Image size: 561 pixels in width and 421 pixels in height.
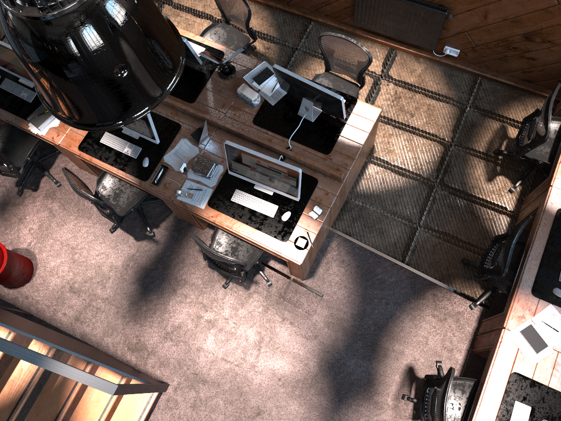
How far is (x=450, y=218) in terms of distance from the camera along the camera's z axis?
508 centimetres

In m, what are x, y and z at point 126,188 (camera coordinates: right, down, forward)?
(-1.58, -0.23, 4.98)

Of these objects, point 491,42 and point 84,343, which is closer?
point 84,343

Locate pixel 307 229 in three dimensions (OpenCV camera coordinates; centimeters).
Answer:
(24, 18, 439)

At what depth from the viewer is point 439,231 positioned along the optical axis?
5.04 meters

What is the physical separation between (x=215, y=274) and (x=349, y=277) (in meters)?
1.39

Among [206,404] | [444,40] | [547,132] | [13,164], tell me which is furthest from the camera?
[444,40]

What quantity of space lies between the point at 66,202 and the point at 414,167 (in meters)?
3.91

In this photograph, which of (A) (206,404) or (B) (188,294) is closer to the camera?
(A) (206,404)

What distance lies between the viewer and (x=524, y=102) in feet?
17.9

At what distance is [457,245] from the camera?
498 cm

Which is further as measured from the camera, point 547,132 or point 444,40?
point 444,40

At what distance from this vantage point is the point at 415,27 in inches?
210

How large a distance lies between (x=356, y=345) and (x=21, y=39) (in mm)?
4201

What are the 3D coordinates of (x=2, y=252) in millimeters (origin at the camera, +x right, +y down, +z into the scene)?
(-2726, 411, 4764)

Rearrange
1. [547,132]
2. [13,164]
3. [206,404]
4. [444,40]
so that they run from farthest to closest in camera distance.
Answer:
1. [444,40]
2. [13,164]
3. [206,404]
4. [547,132]

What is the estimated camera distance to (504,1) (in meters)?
4.63

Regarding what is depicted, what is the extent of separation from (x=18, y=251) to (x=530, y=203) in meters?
5.39

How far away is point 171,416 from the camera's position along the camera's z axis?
15.2 feet

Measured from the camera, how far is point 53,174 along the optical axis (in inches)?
221

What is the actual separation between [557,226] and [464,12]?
7.71 ft

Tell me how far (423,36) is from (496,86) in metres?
1.03

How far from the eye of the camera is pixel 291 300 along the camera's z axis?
16.1 ft
